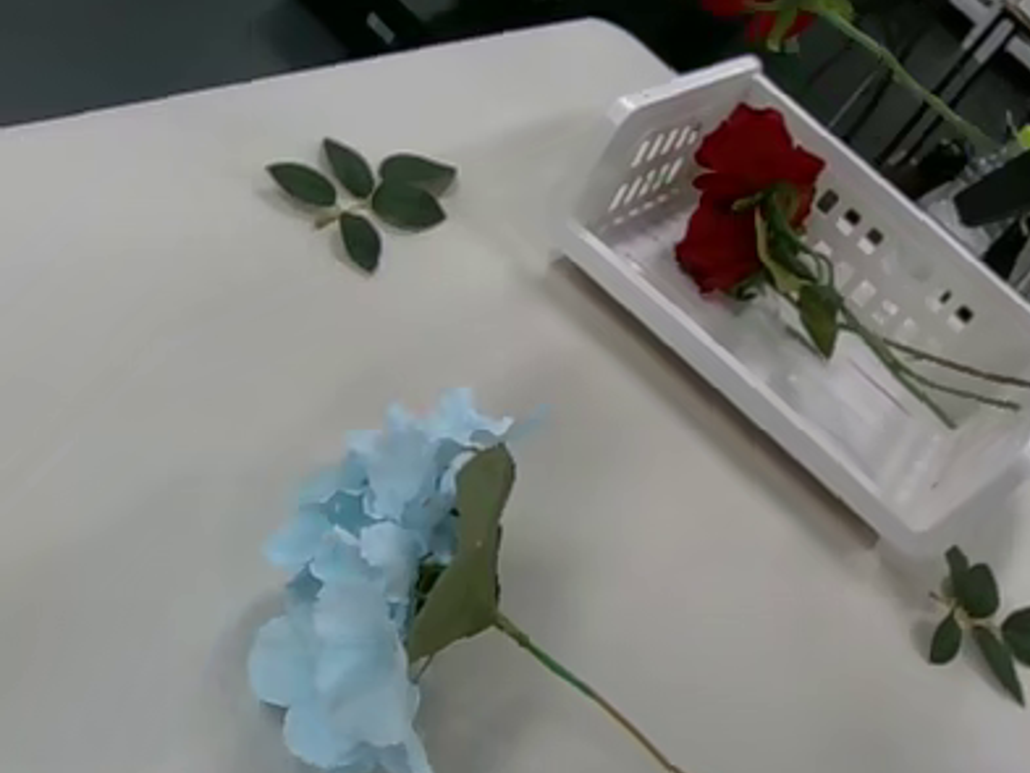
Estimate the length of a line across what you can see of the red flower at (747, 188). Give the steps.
Real size ≈ 12.1 cm
Opposite edges: (677, 258), (792, 144)
Size in the image = sqrt((792 - 677)^2 + (258 - 144)^2) = 162 px
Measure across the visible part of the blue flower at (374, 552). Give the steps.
Real size ≈ 15.2 cm
Opposite edges: (325, 772), (406, 411)
Size in the image = sqrt((406 - 325)^2 + (772 - 411)^2) = 370 px
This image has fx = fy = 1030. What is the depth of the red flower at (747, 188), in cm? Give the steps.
Depth = focal length * real size / size in the image = 1030 * 12.1 / 162 = 76.9 cm
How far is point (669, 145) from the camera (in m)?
0.802
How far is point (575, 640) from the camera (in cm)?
53.0
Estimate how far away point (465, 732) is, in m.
0.464
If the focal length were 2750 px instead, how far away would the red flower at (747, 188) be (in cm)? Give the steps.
Depth = focal length * real size / size in the image = 2750 * 12.1 / 162 = 205.4 cm
